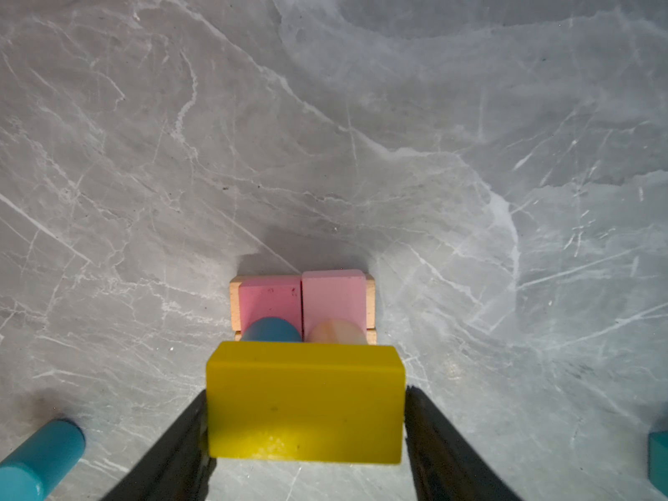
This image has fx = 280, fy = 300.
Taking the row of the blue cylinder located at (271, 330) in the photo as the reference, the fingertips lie below it.
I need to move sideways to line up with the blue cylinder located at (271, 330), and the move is 1.6 centimeters left.
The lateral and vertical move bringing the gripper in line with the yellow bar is 0.1 centimeters left and 1.0 centimeters up.
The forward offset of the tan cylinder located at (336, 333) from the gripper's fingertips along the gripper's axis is 3.3 centimeters.
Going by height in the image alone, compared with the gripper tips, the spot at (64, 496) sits lower.
